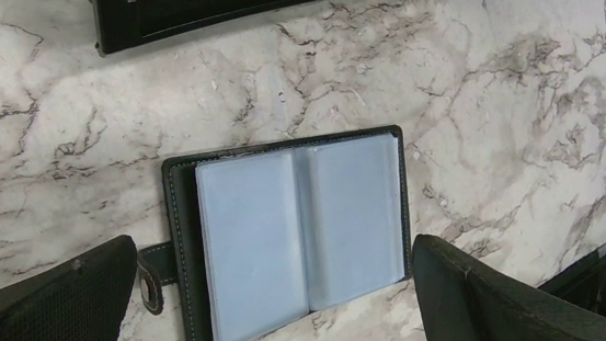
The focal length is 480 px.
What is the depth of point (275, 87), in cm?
26.2
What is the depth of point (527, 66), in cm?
38.9
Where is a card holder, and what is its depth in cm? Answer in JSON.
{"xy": [171, 262], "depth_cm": 23.5}
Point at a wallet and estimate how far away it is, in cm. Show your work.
Location: (287, 209)
Opposite edges: (261, 145), (287, 323)
Span in pixels = sqrt((287 - 261)^2 + (323 - 145)^2) = 180 px
Physical span: about 9.9 cm
Depth = focal length * physical span / span in pixels = 480 * 9.9 / 180 = 26.4 cm
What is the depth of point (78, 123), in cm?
20.9
